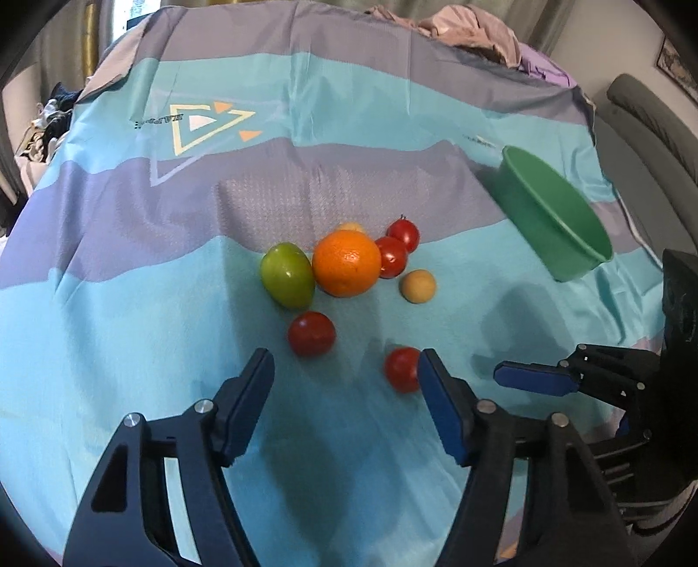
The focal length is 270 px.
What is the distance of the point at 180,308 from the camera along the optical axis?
0.442ft

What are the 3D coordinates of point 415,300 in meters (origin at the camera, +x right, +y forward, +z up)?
(0.048, 0.191, -0.011)

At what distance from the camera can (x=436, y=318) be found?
0.634 feet

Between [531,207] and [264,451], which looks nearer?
[264,451]

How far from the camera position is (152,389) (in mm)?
111

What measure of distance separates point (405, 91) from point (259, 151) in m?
0.359

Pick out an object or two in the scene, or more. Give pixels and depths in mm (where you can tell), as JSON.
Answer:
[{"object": "triangle logo", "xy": [204, 127], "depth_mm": 271}, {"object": "green fruit", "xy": [287, 274], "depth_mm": 156}, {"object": "green bowl", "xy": [554, 217], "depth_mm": 199}, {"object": "small tan fruit", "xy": [418, 286], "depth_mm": 187}, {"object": "grey sofa", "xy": [650, 130]}]

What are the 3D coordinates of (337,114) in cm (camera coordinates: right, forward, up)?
(-1.9, 33.9, 25.3)

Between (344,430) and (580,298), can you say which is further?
(580,298)

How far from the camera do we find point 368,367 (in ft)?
0.531

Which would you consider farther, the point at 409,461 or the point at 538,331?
the point at 538,331

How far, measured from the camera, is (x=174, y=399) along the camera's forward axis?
0.366ft

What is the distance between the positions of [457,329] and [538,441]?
0.451ft

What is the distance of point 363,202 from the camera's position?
229mm

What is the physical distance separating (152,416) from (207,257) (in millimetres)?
102

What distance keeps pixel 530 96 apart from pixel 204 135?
710 mm

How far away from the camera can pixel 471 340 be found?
18.7cm

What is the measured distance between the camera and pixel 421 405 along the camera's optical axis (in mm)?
151
